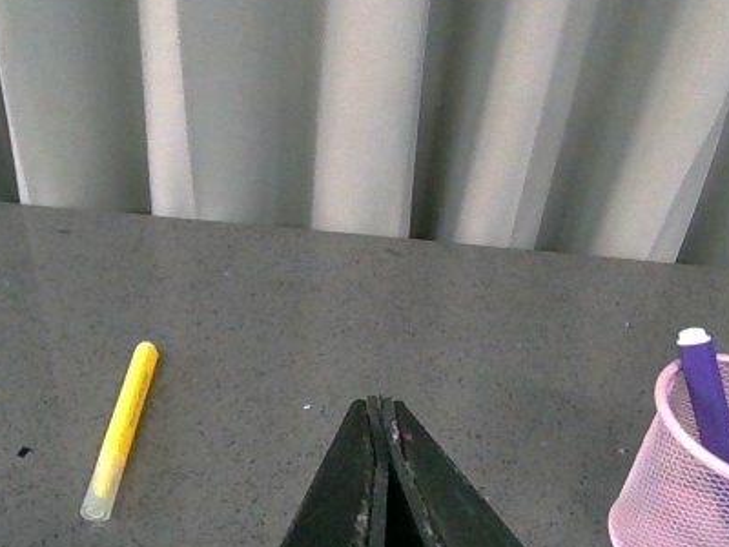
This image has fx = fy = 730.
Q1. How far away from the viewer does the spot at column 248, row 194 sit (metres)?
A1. 0.643

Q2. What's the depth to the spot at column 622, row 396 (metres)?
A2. 0.498

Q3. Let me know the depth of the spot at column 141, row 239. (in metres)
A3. 0.606

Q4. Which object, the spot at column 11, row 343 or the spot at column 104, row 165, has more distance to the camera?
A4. spot at column 104, row 165

